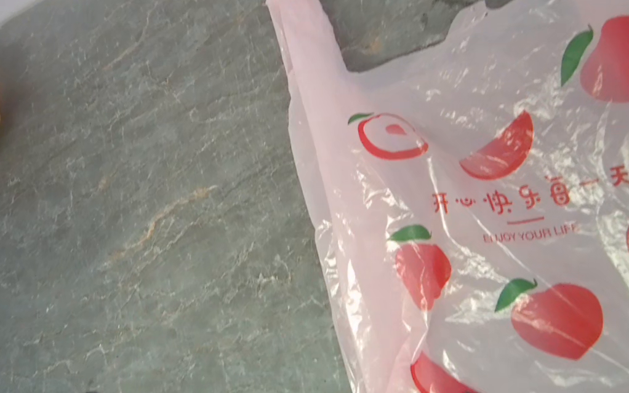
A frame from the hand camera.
farther from camera (the surface at (x=220, y=254) vs the bag located at (x=576, y=222))	the surface at (x=220, y=254)
farther from camera (the surface at (x=576, y=372) vs the surface at (x=248, y=302))	the surface at (x=248, y=302)
farther from camera (the surface at (x=237, y=274) vs the surface at (x=624, y=387))	the surface at (x=237, y=274)
lens-to-surface at (x=568, y=334) distance	12.6in
sensor-to-surface at (x=446, y=254) distance	13.4in
spatial distance the bag located at (x=576, y=222) to the surface at (x=237, y=274)	11.5in
